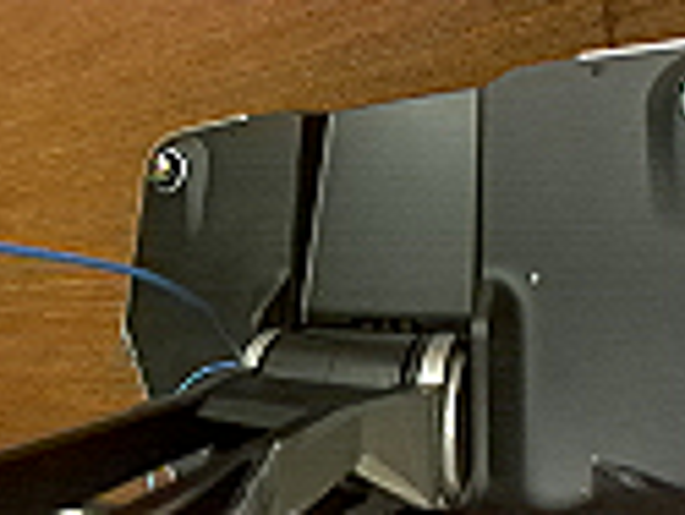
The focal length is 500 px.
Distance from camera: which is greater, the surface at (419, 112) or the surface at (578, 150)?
surface at (419, 112)
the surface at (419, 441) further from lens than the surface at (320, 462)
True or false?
True
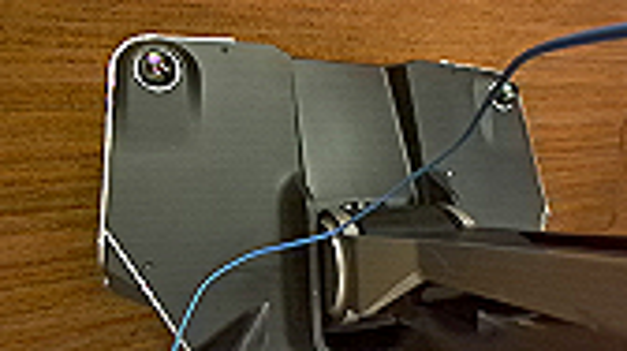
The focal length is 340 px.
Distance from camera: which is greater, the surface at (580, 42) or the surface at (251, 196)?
surface at (251, 196)
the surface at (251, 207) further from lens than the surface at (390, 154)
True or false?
False
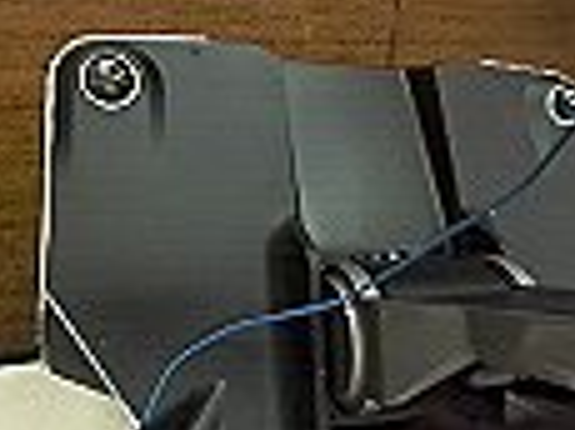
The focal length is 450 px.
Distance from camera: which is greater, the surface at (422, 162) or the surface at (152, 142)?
surface at (422, 162)
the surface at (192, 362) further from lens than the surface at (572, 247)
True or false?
False
